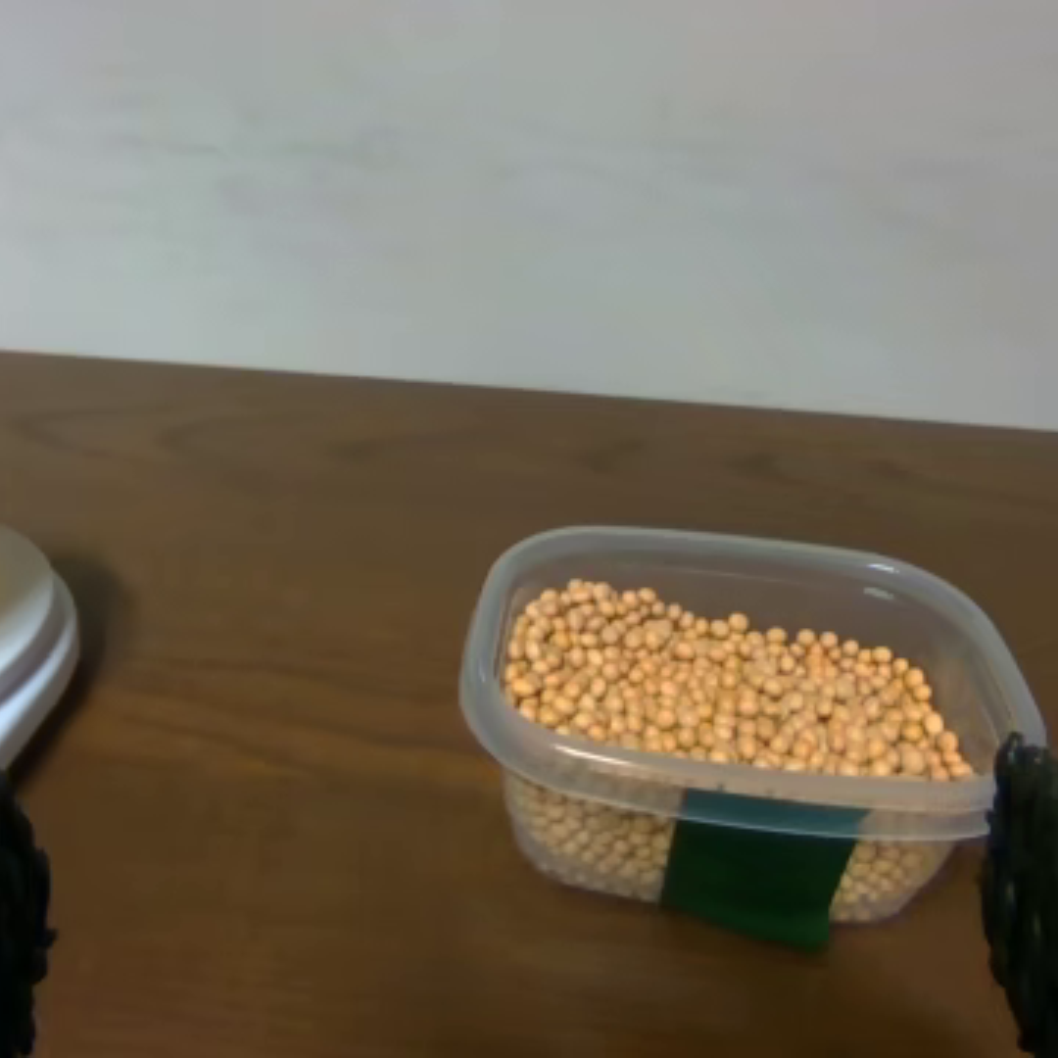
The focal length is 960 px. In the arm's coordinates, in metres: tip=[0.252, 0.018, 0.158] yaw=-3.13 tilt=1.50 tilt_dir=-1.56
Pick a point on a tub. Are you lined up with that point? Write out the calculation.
Tub: pixel (606, 836)
Where the gripper would land if lowered vertically: below the picture
Offset right in the picture ≈ 0.035 m
Offset up in the picture ≈ 0.126 m
Picture right, in the arm's axes = (cos(yaw), sin(yaw)) = (cos(-3.13), sin(-3.13)) = (-1.000, -0.012)
Picture up, in the arm's axes = (-sin(yaw), cos(yaw)) = (0.012, -1.000)
Move = offset right * picture right + offset up * picture up = 0.035 * (-1.000, -0.012) + 0.126 * (0.012, -1.000) = (-0.033, -0.126) m
New position = tip + move = (0.252, 0.018) + (-0.033, -0.126) = (0.219, -0.108) m
Length of the move = sqrt((-0.033)^2 + (-0.126)^2) = 0.130 m
Lined up (within 0.02 m)? 0.130 >= 0.02, so no
